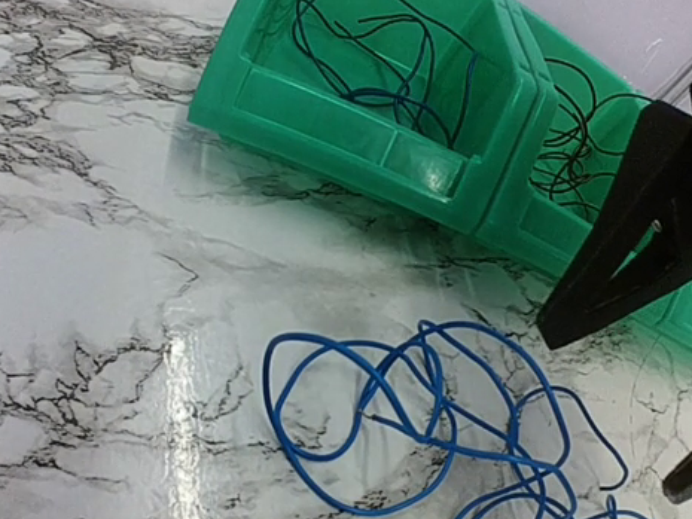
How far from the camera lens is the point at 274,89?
0.574 ft

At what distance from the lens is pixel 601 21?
0.607 m

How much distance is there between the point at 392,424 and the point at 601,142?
0.255 metres

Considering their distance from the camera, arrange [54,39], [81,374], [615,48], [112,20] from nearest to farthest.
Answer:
1. [81,374]
2. [54,39]
3. [112,20]
4. [615,48]

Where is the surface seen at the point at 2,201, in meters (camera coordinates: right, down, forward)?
(-0.121, -0.023, 0.149)

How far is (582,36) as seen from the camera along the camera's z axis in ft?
2.059

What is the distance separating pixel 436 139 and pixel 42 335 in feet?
0.648

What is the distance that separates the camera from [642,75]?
69.0cm

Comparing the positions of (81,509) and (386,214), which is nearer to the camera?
(81,509)

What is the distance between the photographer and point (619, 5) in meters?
0.584

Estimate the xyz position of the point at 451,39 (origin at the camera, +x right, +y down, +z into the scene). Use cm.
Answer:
(6.3, -13.9, 29.1)

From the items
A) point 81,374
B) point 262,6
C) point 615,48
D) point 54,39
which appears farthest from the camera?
point 615,48

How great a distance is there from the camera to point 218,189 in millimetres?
194

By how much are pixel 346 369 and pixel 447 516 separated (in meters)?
0.061

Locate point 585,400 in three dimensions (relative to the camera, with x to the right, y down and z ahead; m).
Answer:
(0.111, 0.065, 0.209)

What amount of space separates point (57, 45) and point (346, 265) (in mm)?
180

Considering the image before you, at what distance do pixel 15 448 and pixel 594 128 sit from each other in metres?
0.363

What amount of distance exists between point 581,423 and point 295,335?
134mm

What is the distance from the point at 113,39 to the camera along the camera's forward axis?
0.224m

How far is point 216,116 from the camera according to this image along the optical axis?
0.568ft

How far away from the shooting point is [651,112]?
129mm

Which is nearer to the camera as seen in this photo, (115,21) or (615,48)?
(115,21)

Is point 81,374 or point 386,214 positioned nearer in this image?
point 81,374
